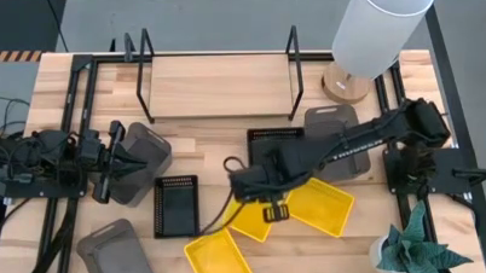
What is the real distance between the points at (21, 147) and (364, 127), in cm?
72.4
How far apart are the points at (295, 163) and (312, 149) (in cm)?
3.9
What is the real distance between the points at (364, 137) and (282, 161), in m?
0.146
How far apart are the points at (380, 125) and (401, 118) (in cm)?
3.6
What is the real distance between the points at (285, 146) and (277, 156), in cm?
2.5
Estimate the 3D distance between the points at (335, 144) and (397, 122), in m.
0.107
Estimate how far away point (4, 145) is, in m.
0.855
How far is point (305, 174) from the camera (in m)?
0.669
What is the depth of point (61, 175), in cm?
90.8
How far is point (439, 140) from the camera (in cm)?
66.3
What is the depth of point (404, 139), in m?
0.659
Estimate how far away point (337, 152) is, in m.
0.662
